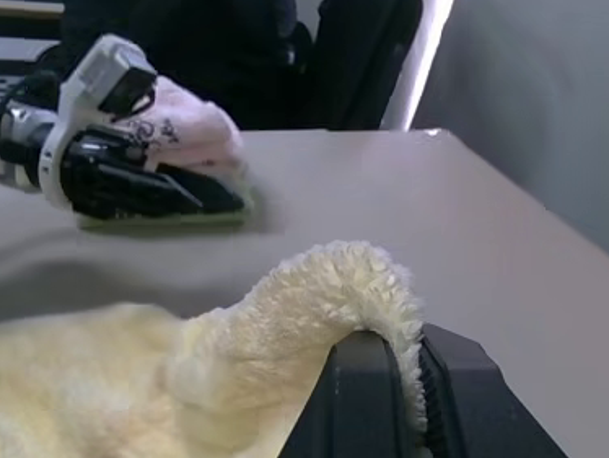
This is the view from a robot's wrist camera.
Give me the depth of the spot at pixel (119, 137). approx. 45.3 cm
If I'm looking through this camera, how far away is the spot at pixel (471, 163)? approx. 83.0 cm
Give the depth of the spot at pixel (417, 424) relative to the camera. approx. 7.4 cm
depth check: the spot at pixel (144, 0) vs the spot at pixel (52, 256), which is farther the spot at pixel (144, 0)
